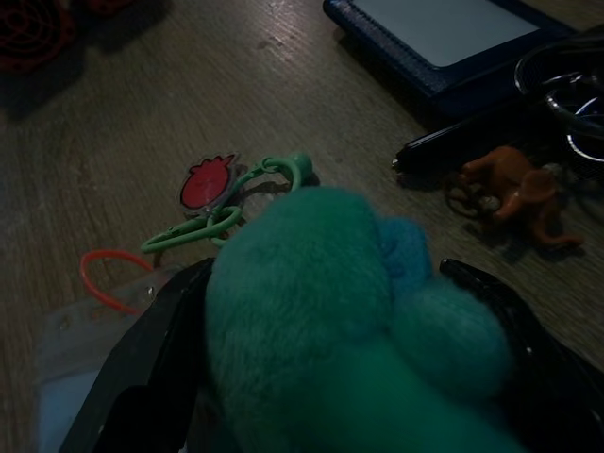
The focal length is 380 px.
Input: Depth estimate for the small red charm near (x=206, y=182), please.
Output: 6.5 inches.
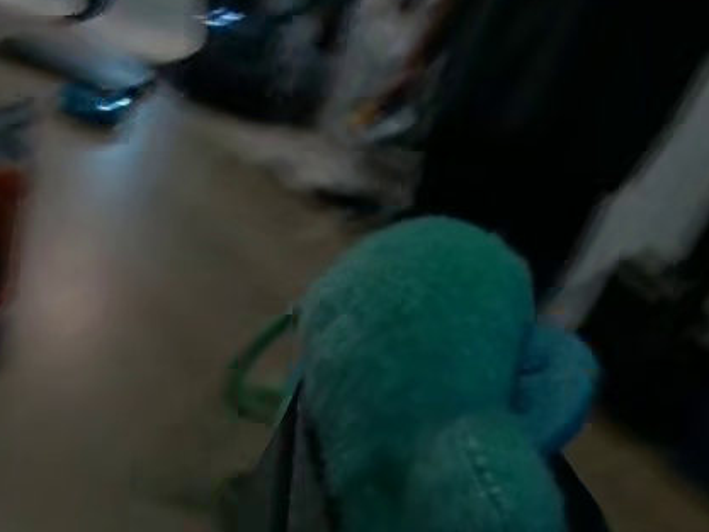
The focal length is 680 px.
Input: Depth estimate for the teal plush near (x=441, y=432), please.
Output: 2.8 inches.
